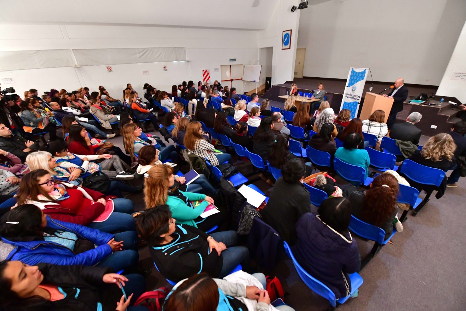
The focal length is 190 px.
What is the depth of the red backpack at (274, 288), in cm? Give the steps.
Edges: (273, 276), (273, 301)
Actual size ~ 20.4 cm
Size in pixels = 301 - 276 = 25 px
Distance = focal length * actual size / size in pixels = 190 * 20.4 / 25 = 155.0 cm
